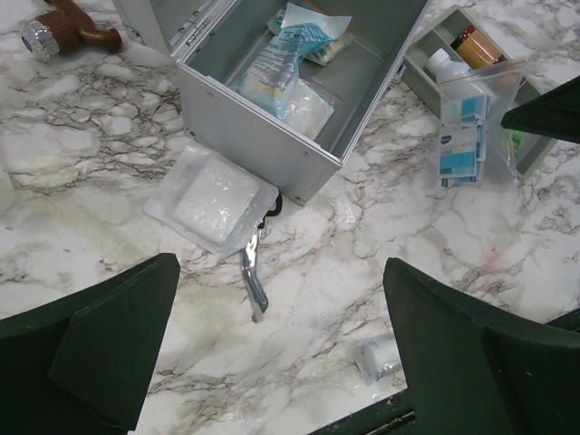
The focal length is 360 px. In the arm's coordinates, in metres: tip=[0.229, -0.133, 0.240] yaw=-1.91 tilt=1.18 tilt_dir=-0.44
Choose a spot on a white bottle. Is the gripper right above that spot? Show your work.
White bottle: at (6, 192)
Where the gripper would land: (233, 303)
Gap right in the picture: about -0.211 m
Gap up in the picture: about 0.093 m
Picture right, in the arm's axes = (cos(yaw), sin(yaw)) = (cos(-1.91), sin(-1.91)) = (-0.333, -0.943)
Picture up, in the arm's axes = (-sin(yaw), cos(yaw)) = (0.943, -0.333)
Move = gap right * picture right + gap up * picture up = -0.211 * (-0.333, -0.943) + 0.093 * (0.943, -0.333) = (0.158, 0.168) m
Target = tip + move = (0.229, -0.133) + (0.158, 0.168) = (0.387, 0.035) m
Distance to move = sqrt(0.158^2 + 0.168^2) = 0.231 m
Lined up (within 0.02 m)? 0.231 >= 0.02, so no
